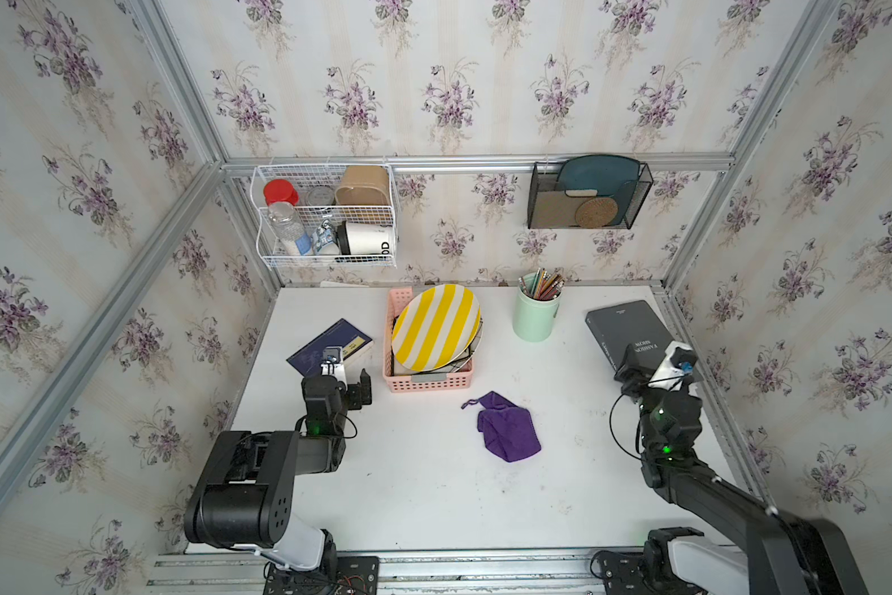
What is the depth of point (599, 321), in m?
1.106
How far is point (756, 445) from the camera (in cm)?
93.8
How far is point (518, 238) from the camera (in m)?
1.167
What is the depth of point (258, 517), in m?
0.442
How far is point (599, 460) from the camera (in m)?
0.890
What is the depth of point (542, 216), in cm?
99.9
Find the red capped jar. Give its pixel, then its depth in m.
(274, 191), 0.933 m
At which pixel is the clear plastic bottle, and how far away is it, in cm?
(285, 225), 87.6 cm
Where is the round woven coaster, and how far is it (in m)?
(592, 212), 0.991 m
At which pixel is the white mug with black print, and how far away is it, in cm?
(352, 237), 93.9 cm
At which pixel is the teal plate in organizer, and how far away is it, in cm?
(583, 176), 93.9 cm
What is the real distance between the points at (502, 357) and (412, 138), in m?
0.574
